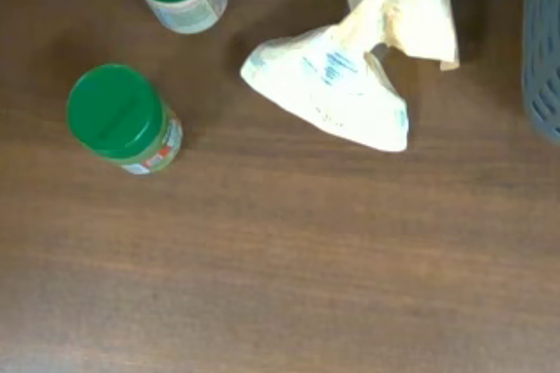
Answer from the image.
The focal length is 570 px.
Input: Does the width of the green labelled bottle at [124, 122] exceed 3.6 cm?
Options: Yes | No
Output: Yes
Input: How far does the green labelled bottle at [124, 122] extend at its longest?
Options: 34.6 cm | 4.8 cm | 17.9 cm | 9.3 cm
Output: 9.3 cm
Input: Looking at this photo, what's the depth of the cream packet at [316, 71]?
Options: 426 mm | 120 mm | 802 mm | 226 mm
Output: 426 mm
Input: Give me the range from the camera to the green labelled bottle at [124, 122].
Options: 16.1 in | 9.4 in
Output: 16.1 in
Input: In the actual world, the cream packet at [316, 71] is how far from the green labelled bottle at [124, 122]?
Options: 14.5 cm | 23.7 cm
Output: 14.5 cm
